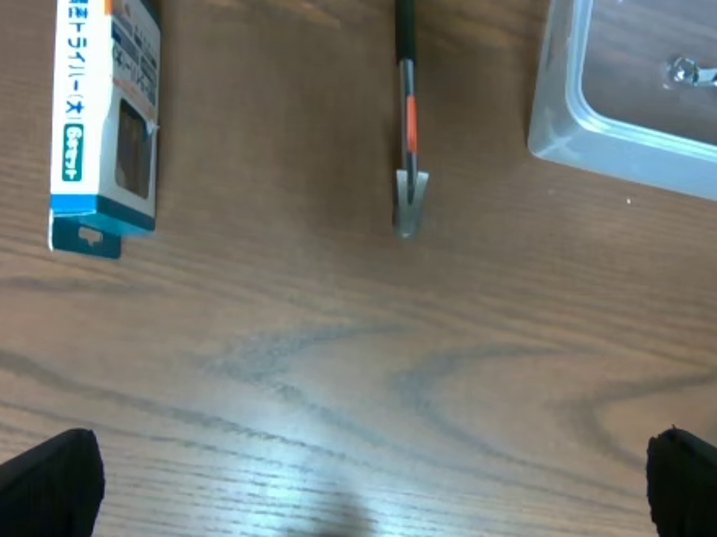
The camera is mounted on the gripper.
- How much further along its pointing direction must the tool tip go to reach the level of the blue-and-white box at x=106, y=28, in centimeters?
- Around 20.2 cm
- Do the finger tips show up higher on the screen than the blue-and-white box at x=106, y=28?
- No
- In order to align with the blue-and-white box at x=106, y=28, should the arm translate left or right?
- Left
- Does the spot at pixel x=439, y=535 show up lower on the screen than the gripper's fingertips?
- Yes
